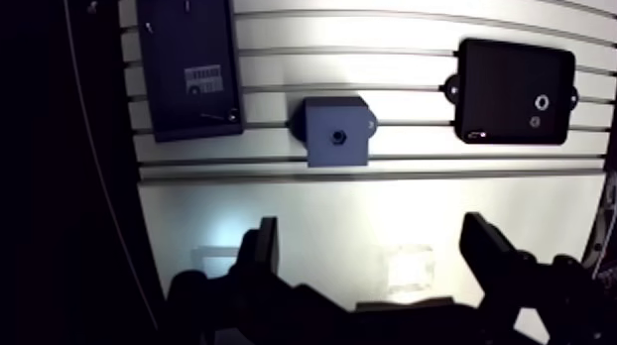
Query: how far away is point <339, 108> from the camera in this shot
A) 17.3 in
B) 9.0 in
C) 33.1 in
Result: A
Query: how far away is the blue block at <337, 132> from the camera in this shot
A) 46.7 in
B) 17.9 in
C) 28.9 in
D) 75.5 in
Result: B
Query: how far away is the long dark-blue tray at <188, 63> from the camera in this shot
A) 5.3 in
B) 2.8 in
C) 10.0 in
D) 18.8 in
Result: D
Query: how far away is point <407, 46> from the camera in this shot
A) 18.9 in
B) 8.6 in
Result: A
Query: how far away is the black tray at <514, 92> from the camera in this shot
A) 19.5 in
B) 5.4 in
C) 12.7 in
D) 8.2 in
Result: A
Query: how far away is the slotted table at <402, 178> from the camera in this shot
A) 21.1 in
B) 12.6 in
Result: A
